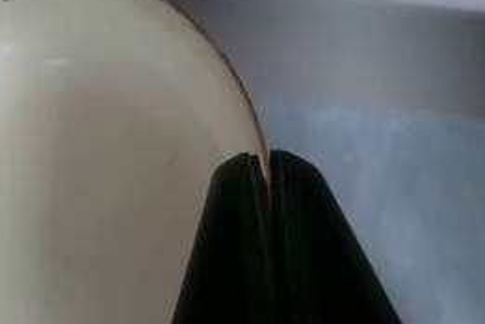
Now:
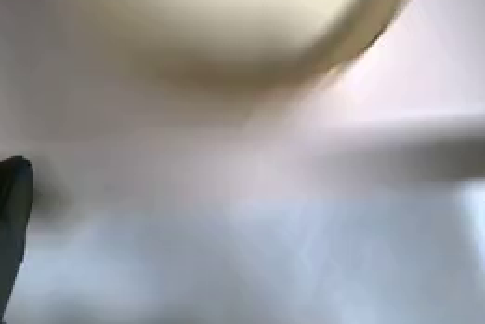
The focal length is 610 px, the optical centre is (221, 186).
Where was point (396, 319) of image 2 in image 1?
[437, 247]
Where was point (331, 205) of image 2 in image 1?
[405, 136]
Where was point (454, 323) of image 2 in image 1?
out of view
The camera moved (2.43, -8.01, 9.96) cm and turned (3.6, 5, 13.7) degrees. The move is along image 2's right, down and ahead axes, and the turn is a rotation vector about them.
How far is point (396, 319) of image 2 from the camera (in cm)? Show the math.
In image 1: (437, 247)
Lens distortion: small
Corrected for the turn = (437, 247) rotated by (-3.6, -5, -13.7) degrees = (393, 238)
Disparity in y = 238 - 319 = -81 px
Pixels from centre = 238 - 186 = 52 px
Depth = (focal length * move down - pixels from centre * move ahead) / disparity = (610 * (-8.01) - 52 * 9.96) / (-81) = (-4886.1 - 517.92) / (-81) = -5404.02 / (-81) = 66.7 cm
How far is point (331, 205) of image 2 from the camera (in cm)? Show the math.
In image 1: (405, 136)
Lens distortion: small
Corrected for the turn = (405, 136) rotated by (-3.6, -5, -13.7) degrees = (336, 140)
Disparity in y = 140 - 205 = -65 px
Pixels from centre = 140 - 186 = -46 px
Depth = (focal length * move down - pixels from centre * move ahead) / disparity = (610 * (-8.01) - (-46) * 9.96) / (-65) = (-4886.1 - (-458.16)) / (-65) = -4427.94 / (-65) = 68.1 cm
